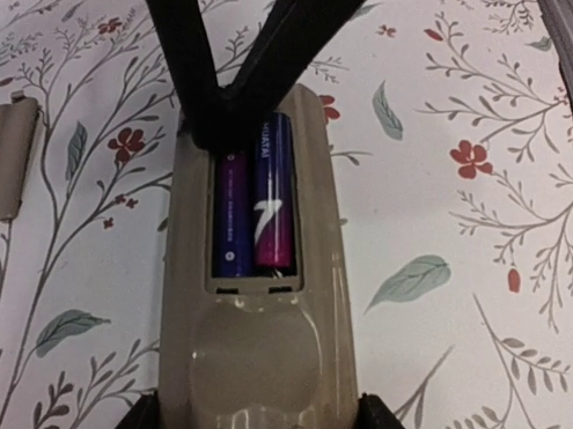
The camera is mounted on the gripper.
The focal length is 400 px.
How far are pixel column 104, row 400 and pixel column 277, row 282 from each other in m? 0.061m.
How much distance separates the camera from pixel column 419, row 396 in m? 0.100m.
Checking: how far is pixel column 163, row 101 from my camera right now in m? 0.150m.
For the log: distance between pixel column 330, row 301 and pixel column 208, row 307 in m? 0.029m.
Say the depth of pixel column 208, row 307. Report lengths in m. 0.090m.
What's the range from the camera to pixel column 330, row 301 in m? 0.094m.
